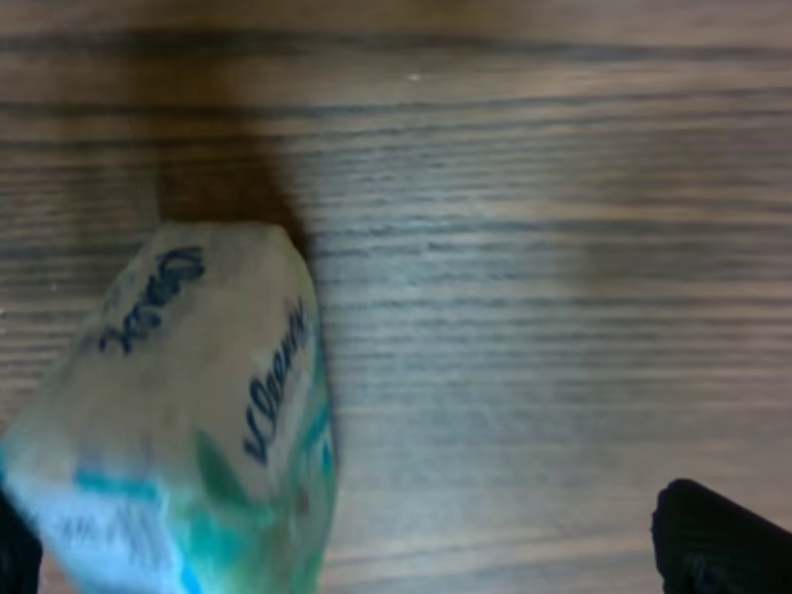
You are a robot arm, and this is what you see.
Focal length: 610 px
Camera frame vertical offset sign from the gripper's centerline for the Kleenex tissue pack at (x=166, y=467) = up
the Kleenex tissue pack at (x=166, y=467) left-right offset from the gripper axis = left by 2 cm
